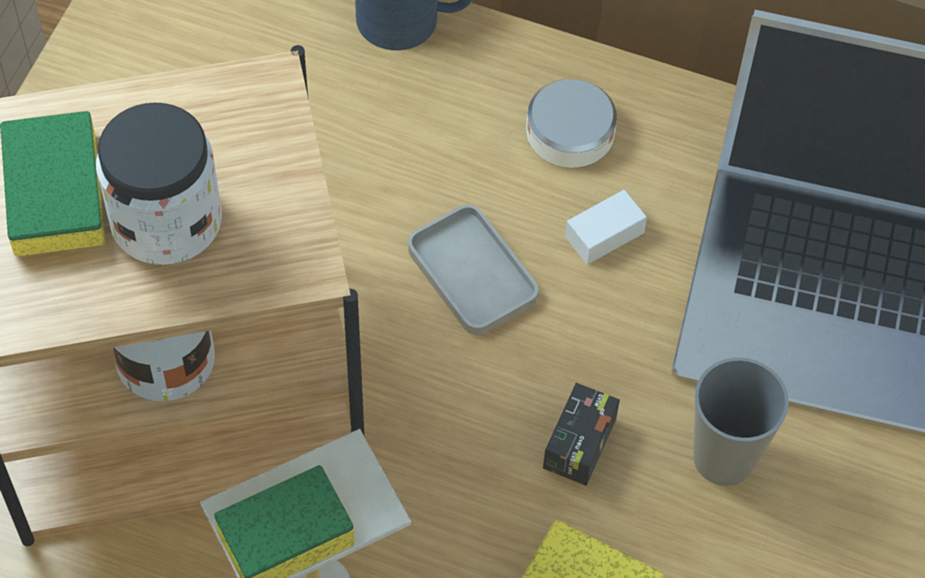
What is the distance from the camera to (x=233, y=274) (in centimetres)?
155.1

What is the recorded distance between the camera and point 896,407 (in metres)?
1.855

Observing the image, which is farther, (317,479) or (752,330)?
(752,330)

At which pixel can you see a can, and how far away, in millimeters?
[571,123], 1974 millimeters

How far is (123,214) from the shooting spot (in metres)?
1.498

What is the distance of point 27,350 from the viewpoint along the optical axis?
151.6cm

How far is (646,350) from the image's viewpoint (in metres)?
1.893

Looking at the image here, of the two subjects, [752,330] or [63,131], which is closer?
[63,131]

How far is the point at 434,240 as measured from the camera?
1.943 metres

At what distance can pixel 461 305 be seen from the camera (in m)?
1.909

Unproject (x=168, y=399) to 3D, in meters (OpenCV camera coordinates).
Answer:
(-0.233, 0.088, 1.660)

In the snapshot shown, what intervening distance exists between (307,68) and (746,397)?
0.558 metres

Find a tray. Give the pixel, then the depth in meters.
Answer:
[472, 269], 1.928 meters

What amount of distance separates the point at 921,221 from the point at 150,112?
2.618 ft

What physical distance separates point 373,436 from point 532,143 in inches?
13.27

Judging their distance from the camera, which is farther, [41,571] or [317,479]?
[41,571]

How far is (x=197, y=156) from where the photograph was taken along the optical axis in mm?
1482

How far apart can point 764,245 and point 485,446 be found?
33.0 cm

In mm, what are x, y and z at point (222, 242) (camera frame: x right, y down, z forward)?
(-180, -35, 1565)
